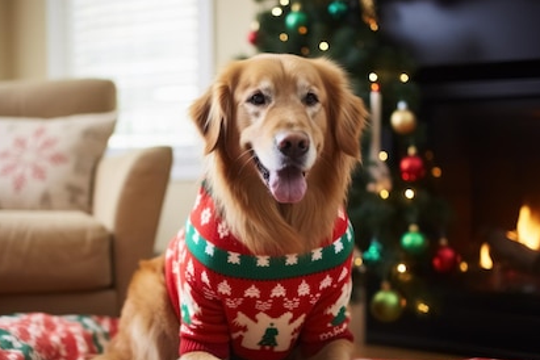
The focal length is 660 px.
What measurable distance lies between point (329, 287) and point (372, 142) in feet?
4.27

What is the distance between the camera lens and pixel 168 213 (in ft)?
13.3

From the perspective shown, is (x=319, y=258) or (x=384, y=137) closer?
(x=319, y=258)

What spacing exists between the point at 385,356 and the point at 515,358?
0.51 m

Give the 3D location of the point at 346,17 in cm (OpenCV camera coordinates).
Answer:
(33, -70, 290)

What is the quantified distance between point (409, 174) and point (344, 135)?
1.01 metres

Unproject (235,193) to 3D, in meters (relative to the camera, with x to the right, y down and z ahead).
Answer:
(-0.09, 0.04, 1.66)

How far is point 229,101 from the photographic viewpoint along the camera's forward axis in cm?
172

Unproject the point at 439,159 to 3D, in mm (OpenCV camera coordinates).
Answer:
(733, -87, 2908)

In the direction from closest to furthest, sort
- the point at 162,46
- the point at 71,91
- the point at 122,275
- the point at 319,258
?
1. the point at 319,258
2. the point at 122,275
3. the point at 71,91
4. the point at 162,46

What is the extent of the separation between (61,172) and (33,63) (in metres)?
2.15

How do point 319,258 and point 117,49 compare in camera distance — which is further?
point 117,49

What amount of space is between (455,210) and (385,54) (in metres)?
0.74

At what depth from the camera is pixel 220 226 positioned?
63.6 inches

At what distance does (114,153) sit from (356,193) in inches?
85.9

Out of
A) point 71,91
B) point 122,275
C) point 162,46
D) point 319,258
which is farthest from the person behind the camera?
point 162,46

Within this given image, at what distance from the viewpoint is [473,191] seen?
2879 millimetres

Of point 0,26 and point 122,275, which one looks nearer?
point 122,275

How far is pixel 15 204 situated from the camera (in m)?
2.85

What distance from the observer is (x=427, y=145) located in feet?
9.50

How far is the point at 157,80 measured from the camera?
427cm

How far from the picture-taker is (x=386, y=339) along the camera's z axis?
292 cm

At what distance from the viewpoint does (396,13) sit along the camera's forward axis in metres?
2.84
